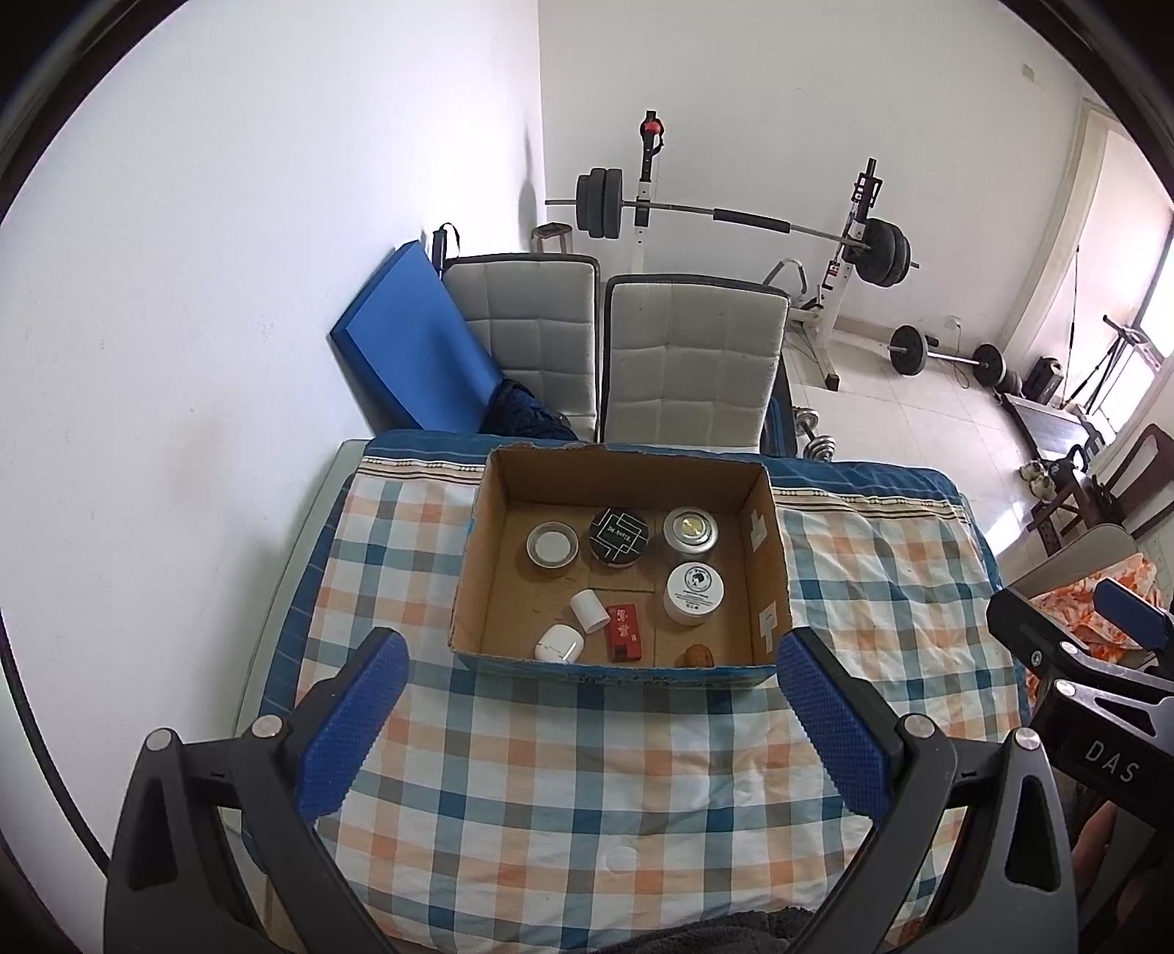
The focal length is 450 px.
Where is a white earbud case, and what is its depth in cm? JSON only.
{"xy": [559, 643], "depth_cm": 48.0}
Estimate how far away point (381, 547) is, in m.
0.57
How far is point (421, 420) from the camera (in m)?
0.85
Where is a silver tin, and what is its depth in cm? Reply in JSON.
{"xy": [689, 528], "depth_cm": 52.9}
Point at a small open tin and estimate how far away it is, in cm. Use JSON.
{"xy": [551, 543], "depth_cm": 55.3}
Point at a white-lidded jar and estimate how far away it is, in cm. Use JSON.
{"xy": [693, 591], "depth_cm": 50.1}
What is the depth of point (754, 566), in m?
0.53
